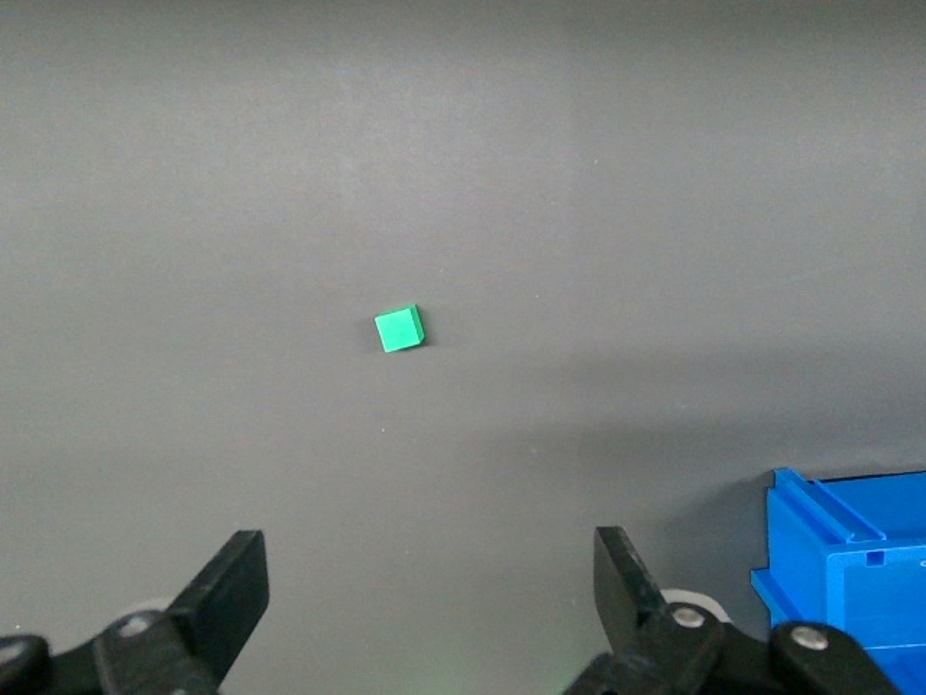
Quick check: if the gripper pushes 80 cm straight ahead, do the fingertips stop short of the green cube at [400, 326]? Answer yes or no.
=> no
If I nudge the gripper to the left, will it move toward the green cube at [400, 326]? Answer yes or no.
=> yes
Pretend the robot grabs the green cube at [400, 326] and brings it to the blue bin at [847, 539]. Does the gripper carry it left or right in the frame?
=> right
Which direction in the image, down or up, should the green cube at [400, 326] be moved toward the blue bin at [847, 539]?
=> down
